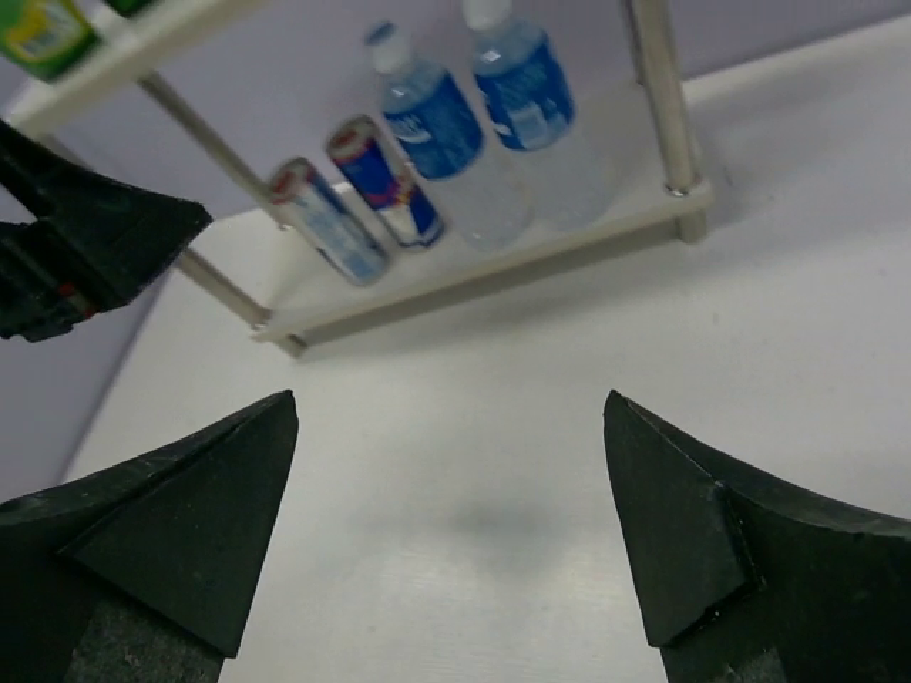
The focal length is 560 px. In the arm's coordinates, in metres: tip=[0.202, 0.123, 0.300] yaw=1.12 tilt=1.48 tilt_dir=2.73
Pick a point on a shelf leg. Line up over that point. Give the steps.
Shelf leg: at (691, 226)
Going straight down, the gripper lands at: (658, 593)
Offset right in the picture ≈ 0.085 m
Offset up in the picture ≈ 0.295 m
Picture right, in the arm's axes = (cos(yaw), sin(yaw)) = (cos(1.12), sin(1.12)) = (0.436, 0.900)
Picture up, in the arm's axes = (-sin(yaw), cos(yaw)) = (-0.900, 0.436)
Move = offset right * picture right + offset up * picture up = 0.085 * (0.436, 0.900) + 0.295 * (-0.900, 0.436) = (-0.228, 0.205) m
New position = tip + move = (0.202, 0.123) + (-0.228, 0.205) = (-0.026, 0.328) m
Distance to move = sqrt((-0.228)^2 + 0.205^2) = 0.307 m
Lined up before the move (within 0.02 m)? 0.307 >= 0.02, so no
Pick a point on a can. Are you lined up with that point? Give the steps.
Can: at (359, 148)
Going straight down, the gripper lands at: (658, 593)
Offset right in the picture ≈ -0.153 m
Offset up in the picture ≈ 0.329 m
Picture right, in the arm's axes = (cos(yaw), sin(yaw)) = (cos(1.12), sin(1.12)) = (0.436, 0.900)
Picture up, in the arm's axes = (-sin(yaw), cos(yaw)) = (-0.900, 0.436)
Move = offset right * picture right + offset up * picture up = -0.153 * (0.436, 0.900) + 0.329 * (-0.900, 0.436) = (-0.363, 0.006) m
New position = tip + move = (0.202, 0.123) + (-0.363, 0.006) = (-0.161, 0.129) m
Distance to move = sqrt((-0.363)^2 + 0.006^2) = 0.363 m
Lined up (within 0.02 m)? 0.363 >= 0.02, so no
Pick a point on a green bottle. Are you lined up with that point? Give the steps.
Green bottle: at (46, 34)
Going straight down, the gripper lands at: (658, 593)
Offset right in the picture ≈ -0.293 m
Offset up in the picture ≈ 0.325 m
Picture right, in the arm's axes = (cos(yaw), sin(yaw)) = (cos(1.12), sin(1.12)) = (0.436, 0.900)
Picture up, in the arm's axes = (-sin(yaw), cos(yaw)) = (-0.900, 0.436)
Move = offset right * picture right + offset up * picture up = -0.293 * (0.436, 0.900) + 0.325 * (-0.900, 0.436) = (-0.420, -0.122) m
New position = tip + move = (0.202, 0.123) + (-0.420, -0.122) = (-0.218, 0.001) m
Distance to move = sqrt((-0.420)^2 + (-0.122)^2) = 0.437 m
Lined up (within 0.02 m)? 0.437 >= 0.02, so no
